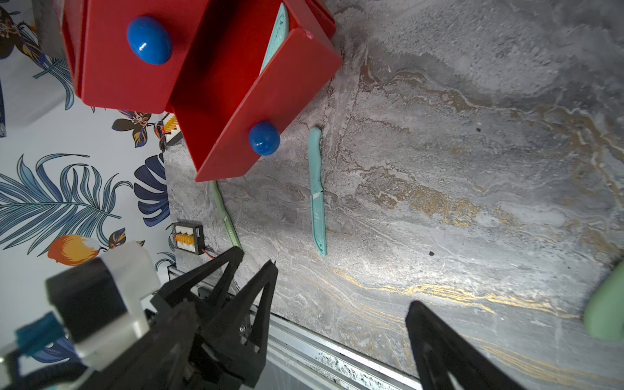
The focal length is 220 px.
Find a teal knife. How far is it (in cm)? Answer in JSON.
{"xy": [317, 201], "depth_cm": 31.0}
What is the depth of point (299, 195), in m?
0.335
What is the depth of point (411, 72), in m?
0.228
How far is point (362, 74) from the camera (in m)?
0.261
